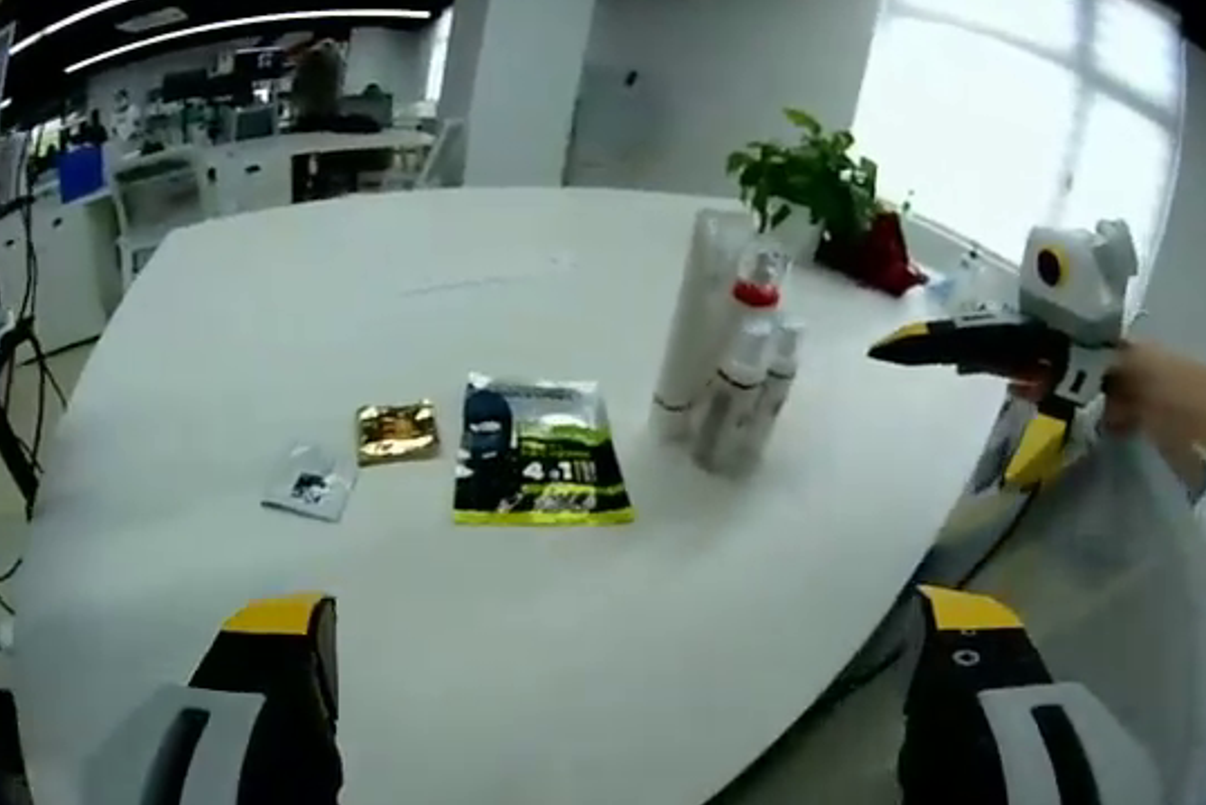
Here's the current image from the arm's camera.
Q: What's the z-distance of the potted plant from the camera, in cm? Round it.
A: about 91 cm
Q: The green-black packet less wide than 6 cm? (yes/no)
A: no
Q: The white table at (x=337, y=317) or the red collar, farther from camera?
A: the white table
Q: In this picture, how far from the camera is the tall white tube, in cm? Round it.
A: about 33 cm
Q: Length of the straight line joining the red collar at (x=754, y=294) and the green-black packet at (x=541, y=454), in cm? Round it.
A: about 20 cm
